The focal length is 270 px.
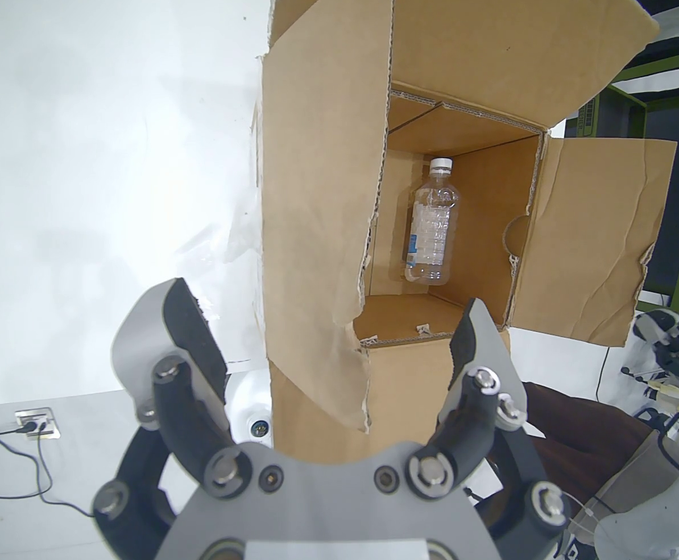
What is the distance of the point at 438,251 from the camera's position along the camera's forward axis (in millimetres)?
409

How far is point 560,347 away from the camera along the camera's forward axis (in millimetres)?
1817

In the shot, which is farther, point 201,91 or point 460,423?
point 201,91

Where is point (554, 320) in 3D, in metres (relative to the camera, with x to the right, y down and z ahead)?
(0.263, 0.049, 0.327)

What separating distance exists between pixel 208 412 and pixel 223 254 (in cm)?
31.2

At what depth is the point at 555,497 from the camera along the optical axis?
6.2 centimetres

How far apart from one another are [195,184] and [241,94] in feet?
0.406

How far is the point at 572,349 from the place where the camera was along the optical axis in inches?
74.26

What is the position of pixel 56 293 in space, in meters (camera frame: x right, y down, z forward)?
(-0.335, 0.015, 0.293)

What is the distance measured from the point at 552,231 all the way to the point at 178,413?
392 millimetres

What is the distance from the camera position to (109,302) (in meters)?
0.316

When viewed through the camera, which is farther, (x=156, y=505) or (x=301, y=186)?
(x=301, y=186)

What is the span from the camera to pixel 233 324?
379 mm

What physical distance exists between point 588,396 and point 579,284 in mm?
2696

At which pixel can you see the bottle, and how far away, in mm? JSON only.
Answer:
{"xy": [431, 223], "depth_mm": 398}

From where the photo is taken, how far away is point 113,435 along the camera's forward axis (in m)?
0.882

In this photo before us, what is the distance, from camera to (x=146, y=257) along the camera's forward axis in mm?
322

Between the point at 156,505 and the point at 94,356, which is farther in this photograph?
the point at 94,356
